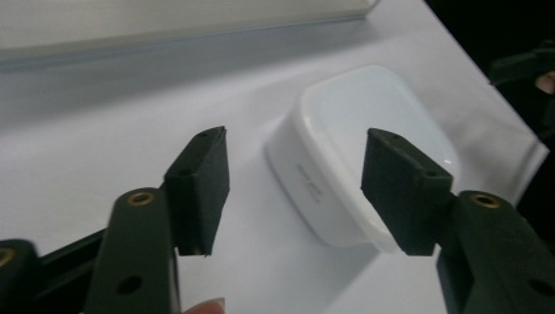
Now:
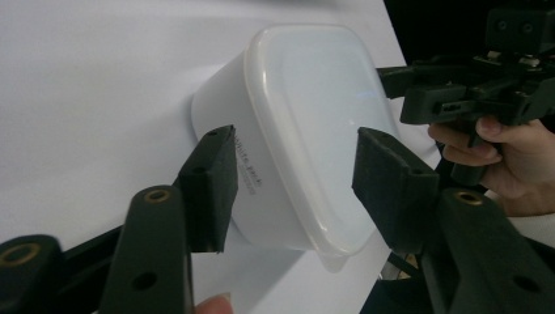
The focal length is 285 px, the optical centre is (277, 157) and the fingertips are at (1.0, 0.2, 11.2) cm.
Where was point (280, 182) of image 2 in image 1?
[334, 192]
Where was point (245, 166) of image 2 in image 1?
[307, 183]
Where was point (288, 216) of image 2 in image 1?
[347, 217]
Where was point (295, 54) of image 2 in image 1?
[330, 99]
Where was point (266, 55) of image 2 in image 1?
[308, 105]
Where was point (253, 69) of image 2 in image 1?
[299, 118]
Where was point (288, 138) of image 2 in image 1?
[332, 159]
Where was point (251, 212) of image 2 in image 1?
[321, 217]
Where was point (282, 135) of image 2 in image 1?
[327, 158]
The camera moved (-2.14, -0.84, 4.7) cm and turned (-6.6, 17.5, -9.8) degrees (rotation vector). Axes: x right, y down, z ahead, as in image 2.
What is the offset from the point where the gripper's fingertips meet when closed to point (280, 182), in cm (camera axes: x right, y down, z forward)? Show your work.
Match in image 1: (334, 192)
Lens distortion: small
With the camera's turn undone = (334, 192) rotated by (6.6, -17.5, 9.8) degrees = (242, 160)
Parallax in x = 242 - 280 = -38 px
Pixels from centre = 242 - 277 = -35 px
Depth = (focal length · move right - pixels from centre · move ahead) / parallax = (285 · (-2.14) - (-35) · 4.7) / (-38) = (-609.9 - (-164.5)) / (-38) = -445.4 / (-38) = 11.7 cm
Right of the camera = (x - centre x) · depth / focal length = (280 - 277) · 11.7 / 285 = 0.1 cm
Down from the camera = (y - centre y) · depth / focal length = (182 - 157) · 11.7 / 285 = 1.0 cm
From the fingertips = (right, down, depth) - fingertips = (0.1, 1.0, 11.7) - (1.0, 0.2, 11.2) = (-0.9, 0.8, 0.5) cm
Between the fingers? yes
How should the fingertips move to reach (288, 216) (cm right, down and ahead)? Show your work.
Match in image 1: (347, 217)
Lens distortion: small
With the camera's turn undone = (347, 217) rotated by (6.6, -17.5, 9.8) degrees = (250, 186)
Parallax in x = 250 - 288 = -38 px
Pixels from centre = 250 - 277 = -27 px
Depth = (focal length · move right - pixels from centre · move ahead) / parallax = (285 · (-2.14) - (-27) · 4.7) / (-38) = (-609.9 - (-126.9)) / (-38) = -483 / (-38) = 12.7 cm
Right of the camera = (x - centre x) · depth / focal length = (288 - 277) · 12.7 / 285 = 0.5 cm
Down from the camera = (y - centre y) · depth / focal length = (216 - 157) · 12.7 / 285 = 2.6 cm
From the fingertips = (right, down, depth) - fingertips = (0.5, 2.6, 12.7) - (1.0, 0.2, 11.2) = (-0.5, 2.4, 1.5) cm
Between the fingers? no
